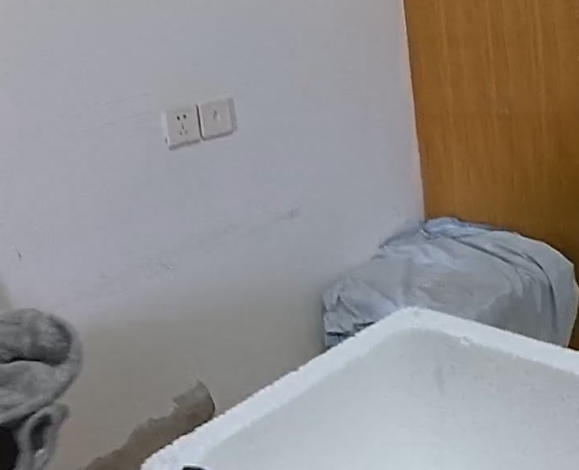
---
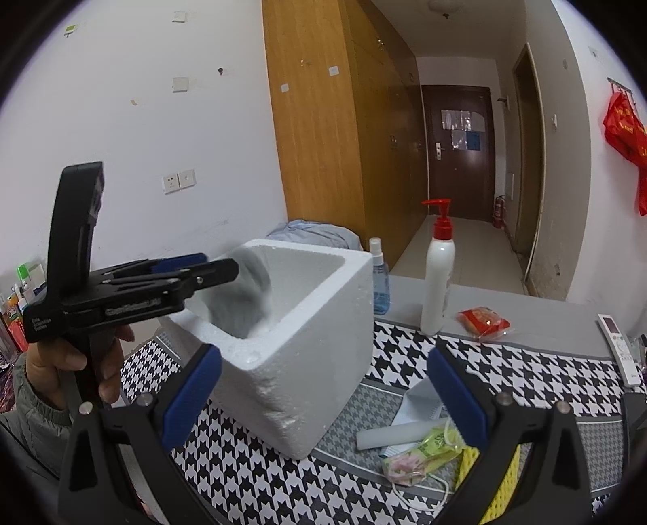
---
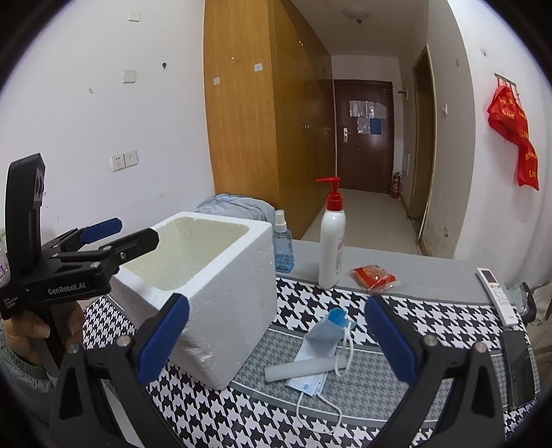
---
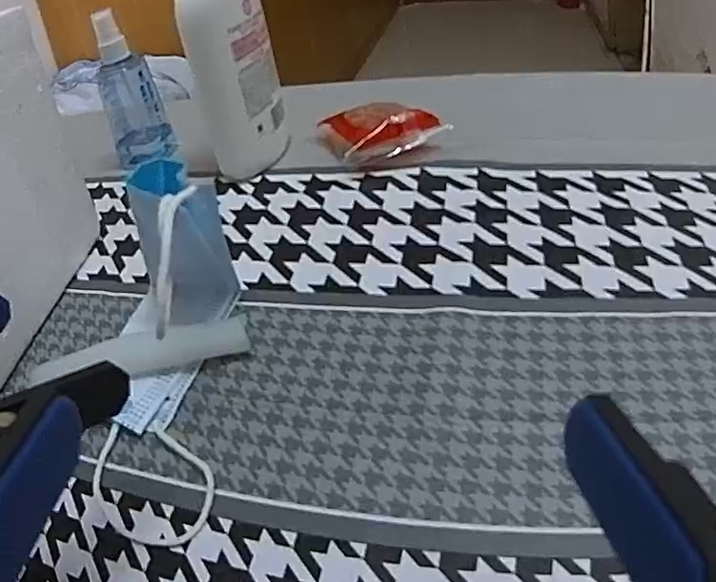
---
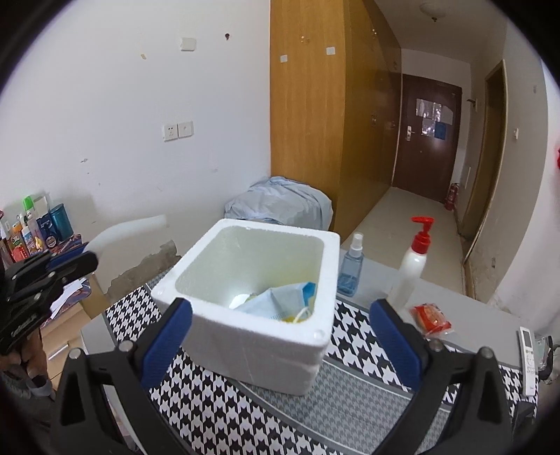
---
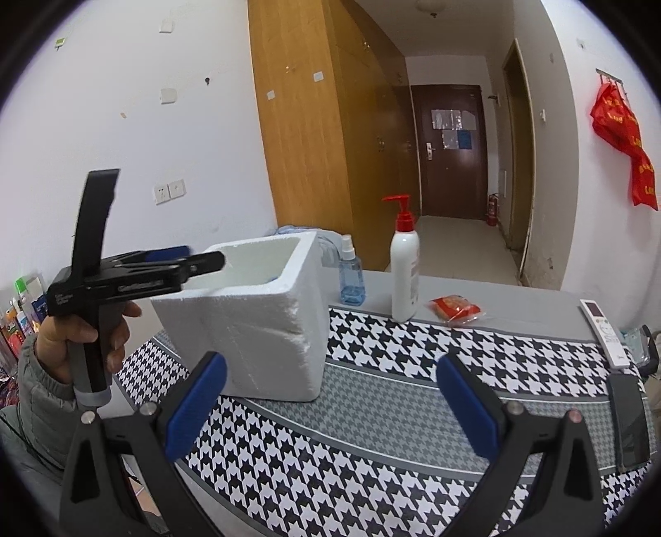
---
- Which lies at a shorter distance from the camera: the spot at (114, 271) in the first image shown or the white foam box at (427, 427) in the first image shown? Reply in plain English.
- It's the white foam box at (427, 427) in the first image shown.
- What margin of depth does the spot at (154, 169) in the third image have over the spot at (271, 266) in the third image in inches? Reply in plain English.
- Roughly 33.3 inches farther from the camera.
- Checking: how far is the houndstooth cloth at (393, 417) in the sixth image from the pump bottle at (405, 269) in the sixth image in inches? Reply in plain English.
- Around 8.1 inches.
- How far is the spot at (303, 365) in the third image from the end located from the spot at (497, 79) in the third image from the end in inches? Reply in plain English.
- approx 12.9 inches
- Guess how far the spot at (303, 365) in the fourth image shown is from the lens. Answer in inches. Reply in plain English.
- Maybe 9.9 inches.
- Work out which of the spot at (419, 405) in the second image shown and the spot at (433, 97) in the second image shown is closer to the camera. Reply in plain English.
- The spot at (419, 405) in the second image shown is nearer the lens.
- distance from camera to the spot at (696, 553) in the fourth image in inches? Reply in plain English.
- That's 2.6 inches.
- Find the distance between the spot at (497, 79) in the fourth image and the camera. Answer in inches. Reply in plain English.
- 18.1 inches from the camera.
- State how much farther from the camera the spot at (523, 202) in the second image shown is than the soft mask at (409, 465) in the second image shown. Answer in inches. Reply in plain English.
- 67.3 inches behind.
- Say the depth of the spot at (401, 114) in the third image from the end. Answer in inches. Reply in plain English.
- Approximately 14.4 inches.
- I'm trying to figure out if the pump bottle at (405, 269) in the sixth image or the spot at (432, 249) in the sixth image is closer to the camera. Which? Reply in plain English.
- It's the pump bottle at (405, 269) in the sixth image.
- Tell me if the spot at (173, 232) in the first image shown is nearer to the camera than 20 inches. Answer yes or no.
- No
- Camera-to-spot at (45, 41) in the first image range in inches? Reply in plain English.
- That's 36.0 inches.
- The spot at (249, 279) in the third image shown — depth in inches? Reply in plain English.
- 9.1 inches or so.
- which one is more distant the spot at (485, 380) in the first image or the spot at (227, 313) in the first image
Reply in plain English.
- The spot at (227, 313) in the first image is more distant.
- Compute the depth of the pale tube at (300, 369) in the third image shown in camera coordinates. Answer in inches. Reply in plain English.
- Close to 8.8 inches.
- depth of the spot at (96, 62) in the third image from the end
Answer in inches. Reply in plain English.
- Looks like 58.0 inches.
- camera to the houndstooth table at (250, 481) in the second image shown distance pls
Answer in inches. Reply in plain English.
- 7.1 inches from the camera.
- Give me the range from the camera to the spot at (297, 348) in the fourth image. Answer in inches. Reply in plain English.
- It's about 10.2 inches away.
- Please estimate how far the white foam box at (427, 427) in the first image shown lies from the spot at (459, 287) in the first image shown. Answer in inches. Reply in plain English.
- ~39.5 inches
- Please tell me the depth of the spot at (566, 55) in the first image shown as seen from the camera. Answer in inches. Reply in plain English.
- Somewhere near 44.2 inches.
